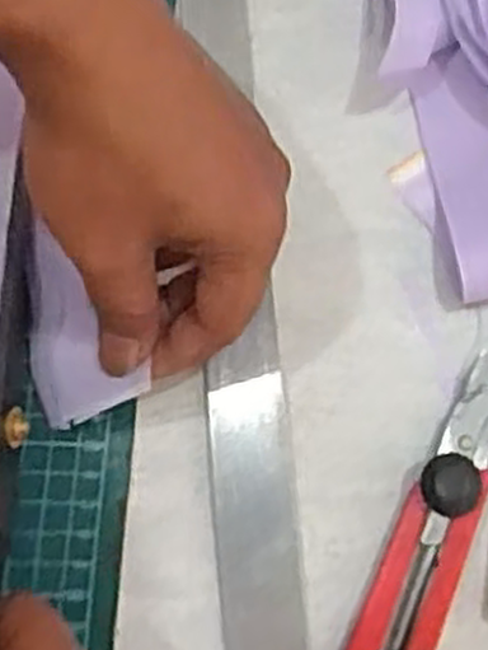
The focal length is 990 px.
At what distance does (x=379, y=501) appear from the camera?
37.8cm

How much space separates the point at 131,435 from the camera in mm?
387

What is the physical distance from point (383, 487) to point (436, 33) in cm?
17.7

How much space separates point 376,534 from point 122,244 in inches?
5.88

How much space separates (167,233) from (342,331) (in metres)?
0.111

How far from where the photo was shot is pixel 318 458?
0.385 m

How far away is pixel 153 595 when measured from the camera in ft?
1.257

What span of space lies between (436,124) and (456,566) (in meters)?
0.170

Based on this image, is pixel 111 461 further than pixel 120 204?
Yes

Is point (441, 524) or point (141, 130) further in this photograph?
point (441, 524)

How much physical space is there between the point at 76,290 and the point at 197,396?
0.208 feet

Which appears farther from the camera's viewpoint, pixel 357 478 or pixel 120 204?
pixel 357 478

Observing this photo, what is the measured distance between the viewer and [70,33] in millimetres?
265

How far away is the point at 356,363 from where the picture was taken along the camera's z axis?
38.8 centimetres

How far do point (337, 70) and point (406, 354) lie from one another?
0.121 meters

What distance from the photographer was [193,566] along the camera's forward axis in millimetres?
385

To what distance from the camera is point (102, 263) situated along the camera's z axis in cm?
31.0

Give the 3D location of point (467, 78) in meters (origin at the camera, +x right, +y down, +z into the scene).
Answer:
(0.092, -0.102, 0.396)

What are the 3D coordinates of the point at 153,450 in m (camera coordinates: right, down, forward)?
(-0.033, 0.045, 0.388)

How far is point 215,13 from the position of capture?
41.3 cm

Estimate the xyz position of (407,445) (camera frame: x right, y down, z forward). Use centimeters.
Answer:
(6.2, 4.5, 38.0)
